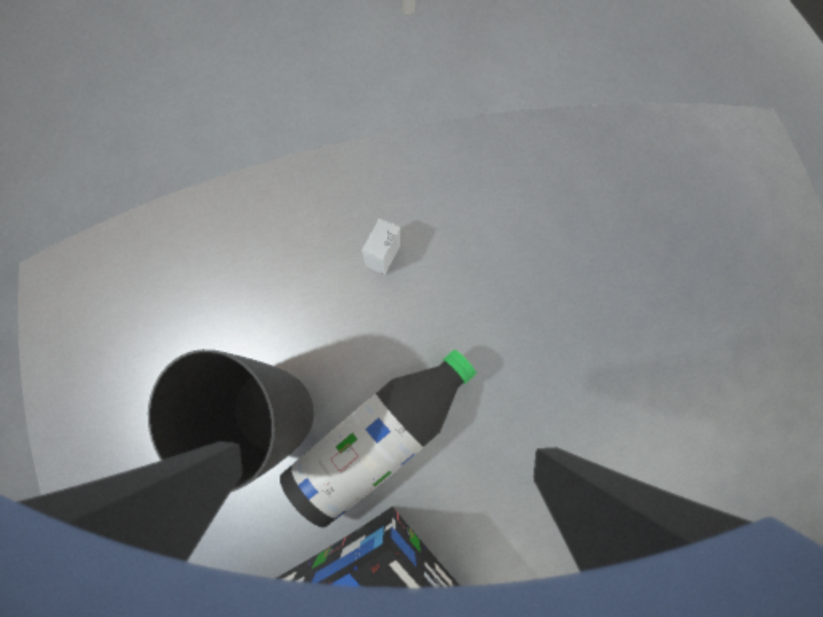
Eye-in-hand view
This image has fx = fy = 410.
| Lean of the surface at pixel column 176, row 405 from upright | 1° |
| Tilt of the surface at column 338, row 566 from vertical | 0° |
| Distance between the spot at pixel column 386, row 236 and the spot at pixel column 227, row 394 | 21 cm |
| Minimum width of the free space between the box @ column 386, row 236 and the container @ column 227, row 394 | 12 cm |
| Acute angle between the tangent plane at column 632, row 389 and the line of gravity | 90° |
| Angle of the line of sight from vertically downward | 11° |
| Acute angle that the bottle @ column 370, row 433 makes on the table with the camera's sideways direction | 42° |
